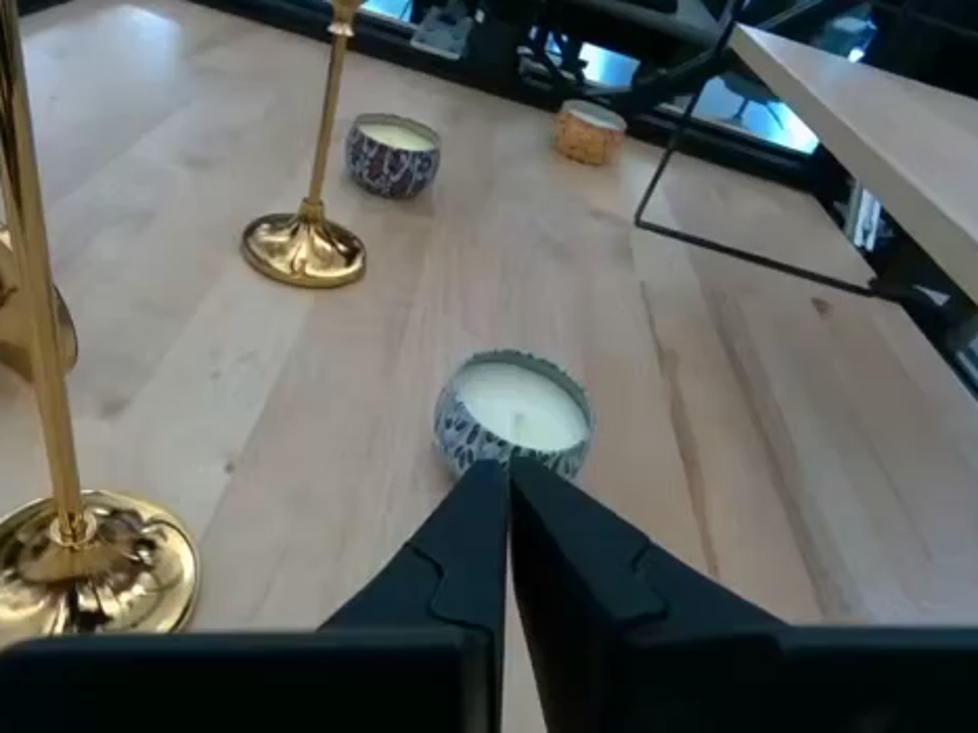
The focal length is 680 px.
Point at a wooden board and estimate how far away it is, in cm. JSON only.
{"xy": [252, 386], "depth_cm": 28.2}
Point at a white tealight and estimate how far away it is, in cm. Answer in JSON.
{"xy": [522, 407], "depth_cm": 26.9}
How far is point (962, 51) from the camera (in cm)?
61.9
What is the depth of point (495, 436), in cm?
24.8
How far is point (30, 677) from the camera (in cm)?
3.6
